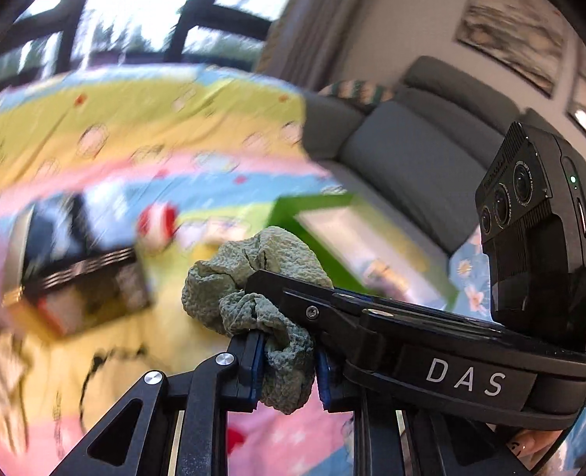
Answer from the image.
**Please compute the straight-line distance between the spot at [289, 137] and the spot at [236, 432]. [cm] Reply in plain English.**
approx 71.4 centimeters

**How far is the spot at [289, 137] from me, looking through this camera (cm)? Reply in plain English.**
Roughly 68.5 centimeters from the viewpoint.

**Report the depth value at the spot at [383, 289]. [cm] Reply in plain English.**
Looks like 32.3 centimeters.

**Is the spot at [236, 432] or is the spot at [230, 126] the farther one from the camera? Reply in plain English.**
The spot at [230, 126], it's more distant.

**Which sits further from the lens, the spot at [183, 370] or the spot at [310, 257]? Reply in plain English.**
The spot at [183, 370].

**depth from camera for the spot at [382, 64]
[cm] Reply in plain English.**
Maybe 101.3 centimeters.

